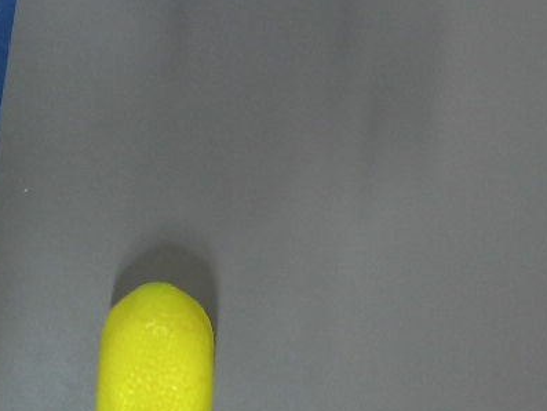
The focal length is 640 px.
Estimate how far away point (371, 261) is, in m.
0.316
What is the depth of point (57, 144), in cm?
30.3
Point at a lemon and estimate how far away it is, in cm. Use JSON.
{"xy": [157, 337], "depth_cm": 27.1}
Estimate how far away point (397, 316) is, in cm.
31.8
